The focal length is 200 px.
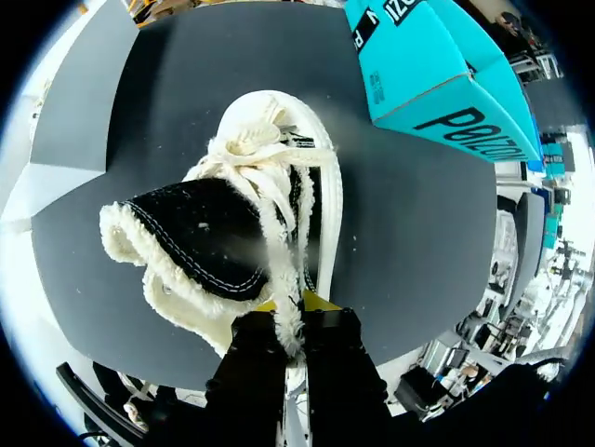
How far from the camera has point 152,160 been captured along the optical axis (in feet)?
0.590

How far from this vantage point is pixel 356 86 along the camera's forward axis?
213 mm

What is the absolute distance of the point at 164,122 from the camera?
17.7 centimetres

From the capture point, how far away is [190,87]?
0.177 meters

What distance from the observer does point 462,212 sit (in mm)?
270

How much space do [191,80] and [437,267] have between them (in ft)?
1.529

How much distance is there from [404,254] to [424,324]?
0.182 meters

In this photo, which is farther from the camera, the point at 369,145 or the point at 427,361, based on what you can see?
the point at 427,361

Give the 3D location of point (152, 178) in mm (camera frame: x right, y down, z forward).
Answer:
(-170, -50, 182)

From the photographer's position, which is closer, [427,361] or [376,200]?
[376,200]

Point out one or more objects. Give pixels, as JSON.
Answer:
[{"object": "shoebox", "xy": [437, 74]}, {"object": "shoe", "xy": [259, 206]}]

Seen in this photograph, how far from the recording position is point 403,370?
4.392 feet

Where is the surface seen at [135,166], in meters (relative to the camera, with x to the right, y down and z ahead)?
(-0.201, -0.067, 0.175)

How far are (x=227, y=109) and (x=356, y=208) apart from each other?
0.190 meters

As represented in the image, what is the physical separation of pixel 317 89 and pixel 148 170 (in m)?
0.230

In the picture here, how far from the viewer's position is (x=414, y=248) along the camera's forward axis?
0.828ft

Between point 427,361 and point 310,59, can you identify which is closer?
point 310,59

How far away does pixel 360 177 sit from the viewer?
0.741 ft
